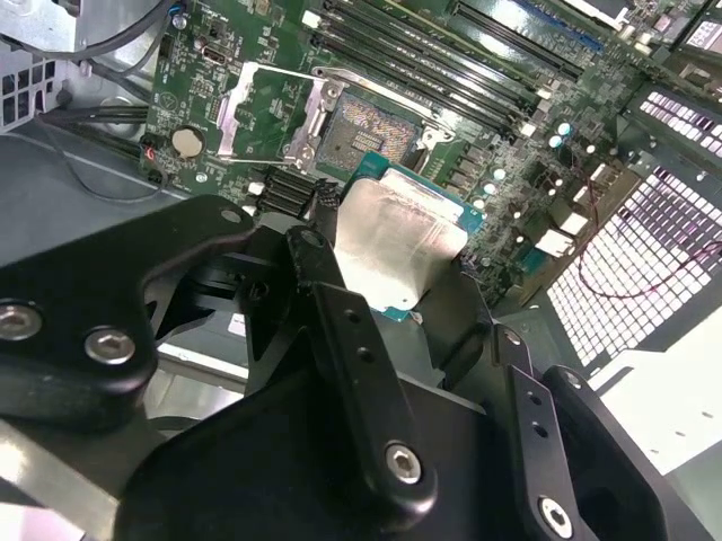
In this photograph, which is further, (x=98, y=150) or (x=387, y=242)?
(x=98, y=150)

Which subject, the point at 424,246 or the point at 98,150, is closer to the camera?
the point at 424,246

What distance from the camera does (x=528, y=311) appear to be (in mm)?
328

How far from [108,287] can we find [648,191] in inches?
11.93

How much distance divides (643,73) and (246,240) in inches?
11.42

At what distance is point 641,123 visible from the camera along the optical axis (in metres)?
0.274

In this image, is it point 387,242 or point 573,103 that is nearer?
point 387,242

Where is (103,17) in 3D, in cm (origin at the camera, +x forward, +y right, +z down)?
(27.8, -16.1, -15.8)

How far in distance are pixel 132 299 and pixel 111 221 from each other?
24.3cm

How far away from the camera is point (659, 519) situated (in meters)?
0.079

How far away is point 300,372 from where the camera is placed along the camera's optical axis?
0.080 meters

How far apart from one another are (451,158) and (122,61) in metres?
0.231

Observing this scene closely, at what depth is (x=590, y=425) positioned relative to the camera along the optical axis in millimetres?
99

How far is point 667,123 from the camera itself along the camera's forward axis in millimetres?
252

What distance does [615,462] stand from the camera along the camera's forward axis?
0.300ft

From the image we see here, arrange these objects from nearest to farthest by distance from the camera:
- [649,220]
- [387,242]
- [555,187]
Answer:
1. [387,242]
2. [649,220]
3. [555,187]

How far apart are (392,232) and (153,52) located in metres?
0.244

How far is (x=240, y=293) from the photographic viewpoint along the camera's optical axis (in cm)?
10.5

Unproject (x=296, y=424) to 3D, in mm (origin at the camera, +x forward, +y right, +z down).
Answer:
(70, -10, 24)

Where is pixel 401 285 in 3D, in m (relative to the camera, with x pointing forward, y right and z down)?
(0.150, 0.014, 0.006)

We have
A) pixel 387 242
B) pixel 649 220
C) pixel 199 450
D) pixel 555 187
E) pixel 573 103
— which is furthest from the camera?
pixel 555 187

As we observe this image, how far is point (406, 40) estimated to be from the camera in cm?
26.8

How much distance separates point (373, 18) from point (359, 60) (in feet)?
0.082
